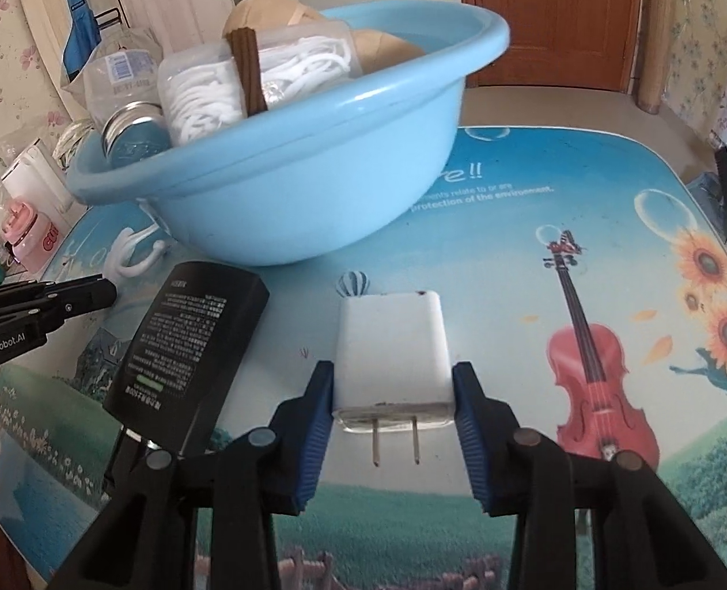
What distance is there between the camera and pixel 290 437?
0.08 meters

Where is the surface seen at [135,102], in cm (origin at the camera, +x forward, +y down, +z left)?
(10.4, -7.4, 9.3)

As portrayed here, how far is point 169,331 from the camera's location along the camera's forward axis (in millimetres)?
140

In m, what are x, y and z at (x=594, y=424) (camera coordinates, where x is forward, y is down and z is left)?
(0.104, 0.049, -0.084)

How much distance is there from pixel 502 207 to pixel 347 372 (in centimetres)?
12.6

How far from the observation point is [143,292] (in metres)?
0.20

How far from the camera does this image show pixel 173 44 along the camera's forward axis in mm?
649

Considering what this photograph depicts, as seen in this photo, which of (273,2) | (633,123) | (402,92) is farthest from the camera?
(633,123)

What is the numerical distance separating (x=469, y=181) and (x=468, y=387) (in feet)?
0.46

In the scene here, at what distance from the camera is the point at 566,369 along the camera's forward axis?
120 millimetres

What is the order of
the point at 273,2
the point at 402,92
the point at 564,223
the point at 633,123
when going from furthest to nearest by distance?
the point at 633,123, the point at 564,223, the point at 273,2, the point at 402,92

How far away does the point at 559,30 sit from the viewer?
1.04 metres

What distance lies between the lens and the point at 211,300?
14.5 centimetres

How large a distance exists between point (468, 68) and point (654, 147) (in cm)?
149.2

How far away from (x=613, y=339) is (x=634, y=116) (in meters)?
1.67

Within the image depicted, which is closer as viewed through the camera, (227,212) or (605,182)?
(227,212)

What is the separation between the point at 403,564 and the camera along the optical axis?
92 mm

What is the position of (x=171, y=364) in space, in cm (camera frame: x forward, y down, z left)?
(13.0, 2.9, 8.0)

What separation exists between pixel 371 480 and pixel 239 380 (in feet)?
0.23

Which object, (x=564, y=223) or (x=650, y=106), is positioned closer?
(x=564, y=223)

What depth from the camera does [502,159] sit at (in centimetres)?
20.2

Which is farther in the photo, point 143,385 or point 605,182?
point 605,182

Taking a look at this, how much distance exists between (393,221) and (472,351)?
84 mm
